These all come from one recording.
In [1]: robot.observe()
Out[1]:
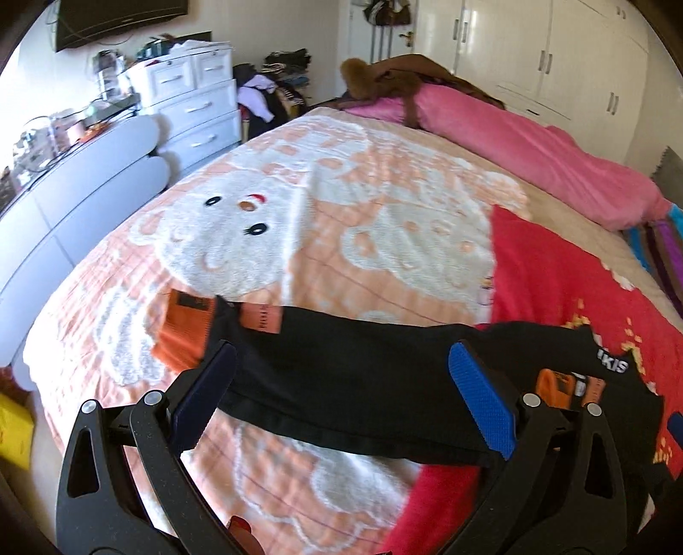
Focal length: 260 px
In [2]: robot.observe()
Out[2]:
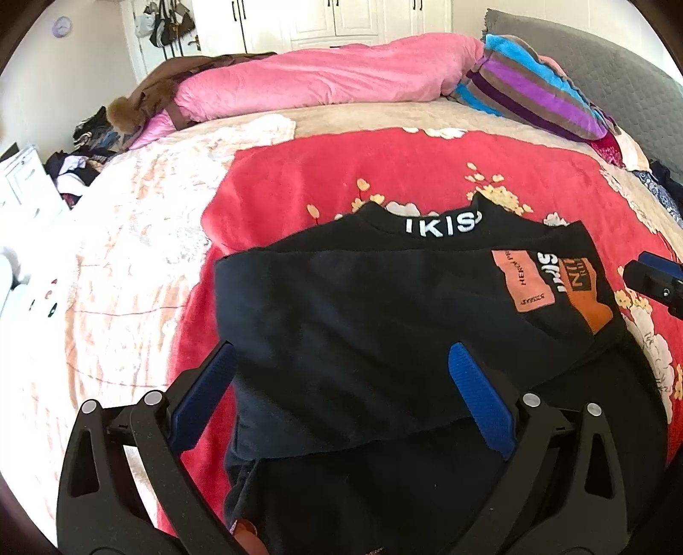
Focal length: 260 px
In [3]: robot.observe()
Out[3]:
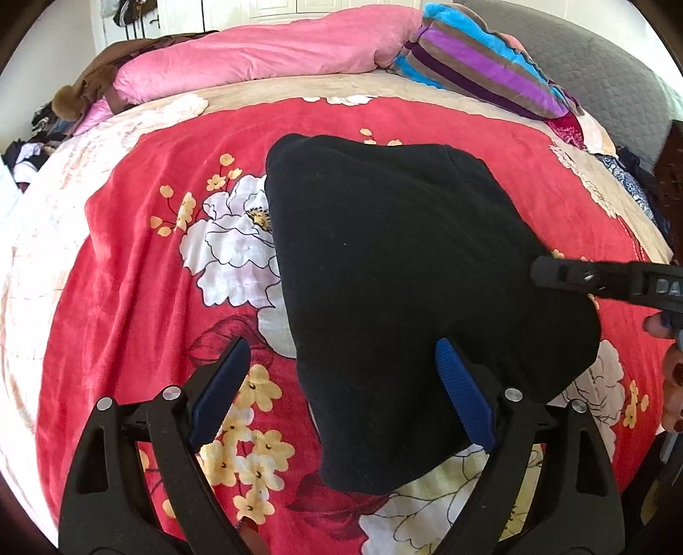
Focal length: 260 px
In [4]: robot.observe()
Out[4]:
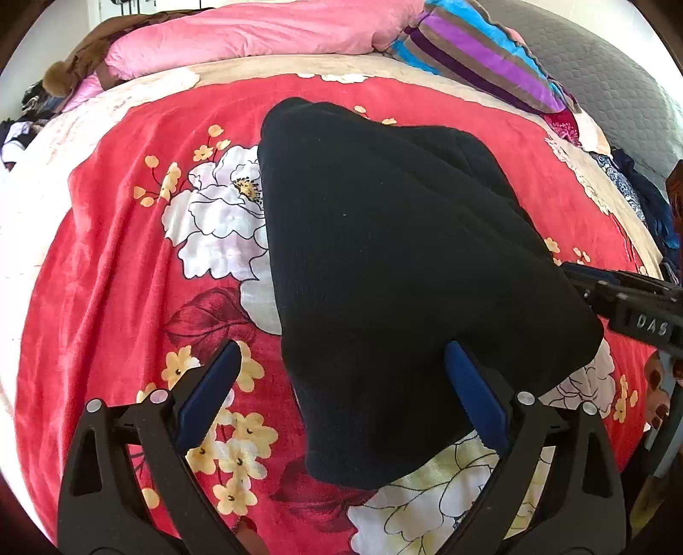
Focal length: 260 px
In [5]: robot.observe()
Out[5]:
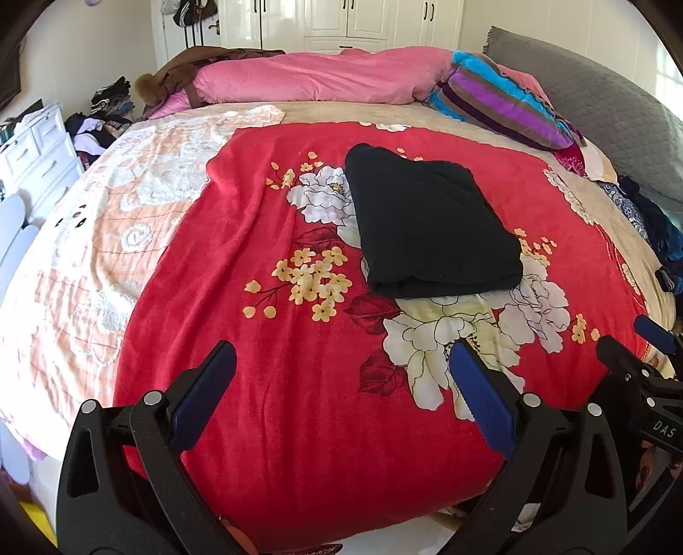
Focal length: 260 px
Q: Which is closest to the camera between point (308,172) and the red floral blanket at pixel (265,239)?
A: the red floral blanket at pixel (265,239)
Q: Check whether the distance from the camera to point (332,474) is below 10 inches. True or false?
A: true
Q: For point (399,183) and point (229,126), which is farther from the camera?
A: point (229,126)
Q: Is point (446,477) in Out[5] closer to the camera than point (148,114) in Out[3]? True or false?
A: true
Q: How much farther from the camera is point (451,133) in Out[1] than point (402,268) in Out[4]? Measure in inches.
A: 23.2 inches
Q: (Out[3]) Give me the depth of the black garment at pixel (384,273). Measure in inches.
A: 5.2 inches
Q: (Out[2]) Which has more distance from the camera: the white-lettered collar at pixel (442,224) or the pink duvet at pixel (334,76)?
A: the pink duvet
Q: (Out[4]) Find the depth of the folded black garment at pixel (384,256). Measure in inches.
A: 4.3 inches
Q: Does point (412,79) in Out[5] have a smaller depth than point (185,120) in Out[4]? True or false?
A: false
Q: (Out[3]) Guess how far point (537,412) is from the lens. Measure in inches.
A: 2.2 inches
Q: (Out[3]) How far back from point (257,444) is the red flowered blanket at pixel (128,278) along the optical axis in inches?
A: 1.8 inches
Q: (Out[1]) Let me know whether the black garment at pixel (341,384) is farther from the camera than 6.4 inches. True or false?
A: true
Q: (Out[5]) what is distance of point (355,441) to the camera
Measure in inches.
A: 7.1 inches
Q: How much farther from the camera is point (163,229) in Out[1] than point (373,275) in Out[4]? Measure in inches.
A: 9.3 inches
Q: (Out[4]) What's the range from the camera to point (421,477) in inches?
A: 4.1 inches
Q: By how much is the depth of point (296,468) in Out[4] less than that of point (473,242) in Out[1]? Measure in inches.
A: 10.2 inches
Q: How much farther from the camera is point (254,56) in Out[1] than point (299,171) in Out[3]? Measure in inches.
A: 47.8 inches
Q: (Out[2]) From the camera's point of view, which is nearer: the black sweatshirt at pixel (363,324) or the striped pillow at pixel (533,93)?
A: the black sweatshirt
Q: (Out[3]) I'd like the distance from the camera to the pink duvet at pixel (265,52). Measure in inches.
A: 18.1 inches
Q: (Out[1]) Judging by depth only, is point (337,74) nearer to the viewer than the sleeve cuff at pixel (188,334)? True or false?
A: false
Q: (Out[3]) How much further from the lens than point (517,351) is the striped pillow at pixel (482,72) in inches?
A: 13.1 inches
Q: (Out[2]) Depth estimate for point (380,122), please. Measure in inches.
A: 19.5 inches
